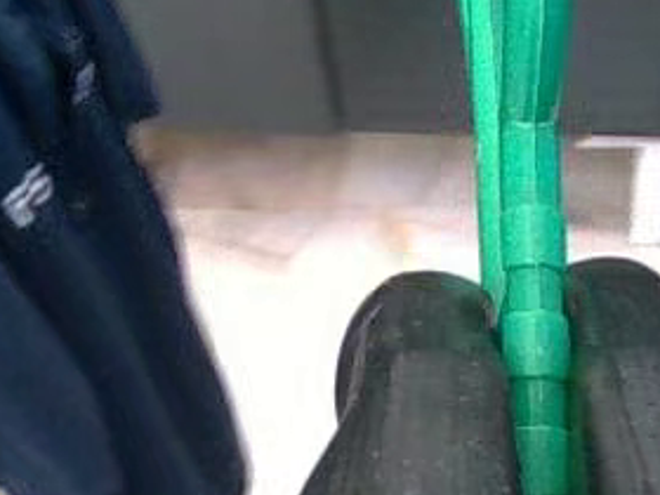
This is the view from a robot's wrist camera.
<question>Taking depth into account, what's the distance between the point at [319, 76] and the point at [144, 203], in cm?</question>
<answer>51.0 cm</answer>
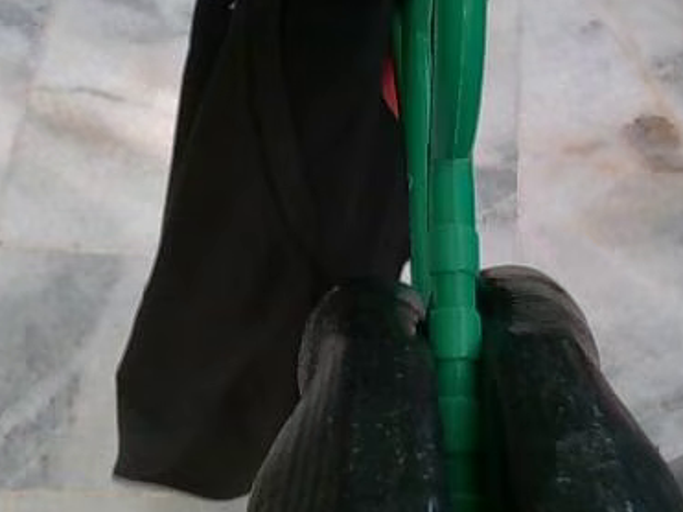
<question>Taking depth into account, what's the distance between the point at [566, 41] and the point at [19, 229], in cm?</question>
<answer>74.8 cm</answer>
